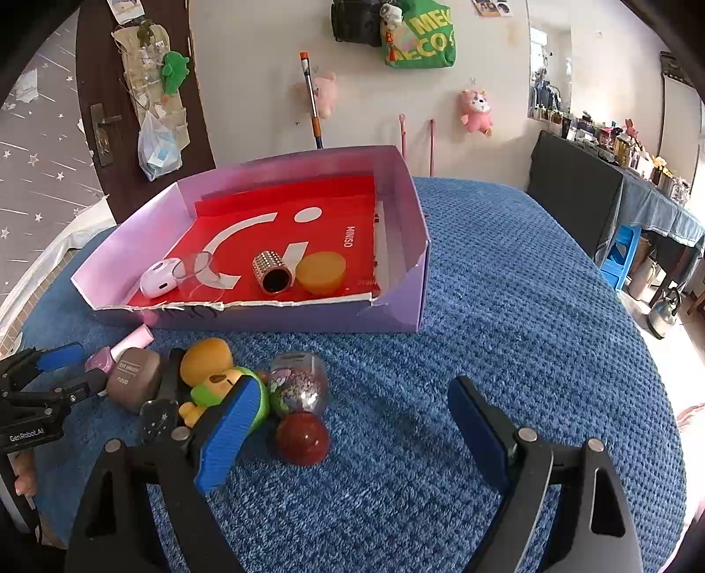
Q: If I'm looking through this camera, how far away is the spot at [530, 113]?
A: Estimated at 91.3cm.
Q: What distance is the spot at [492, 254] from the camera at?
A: Looks like 22.2cm.
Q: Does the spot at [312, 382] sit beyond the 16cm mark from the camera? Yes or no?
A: no
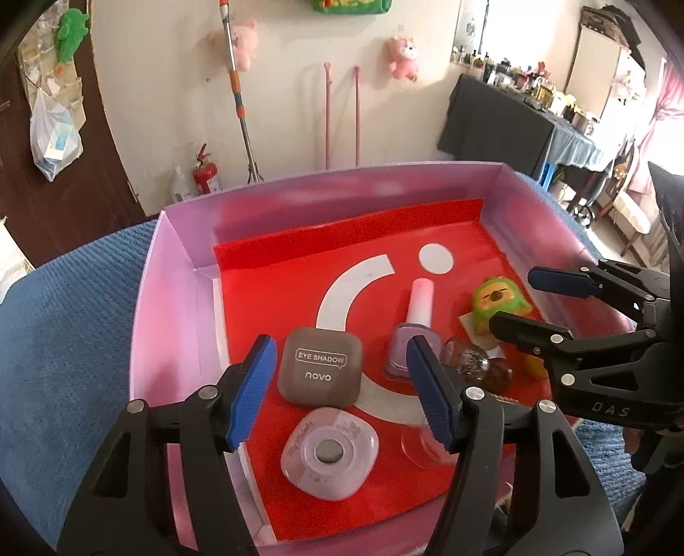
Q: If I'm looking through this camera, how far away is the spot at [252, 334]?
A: Estimated at 17.1cm.
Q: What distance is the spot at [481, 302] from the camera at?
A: Looks like 16.8cm.
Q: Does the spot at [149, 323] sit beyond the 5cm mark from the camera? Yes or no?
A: yes
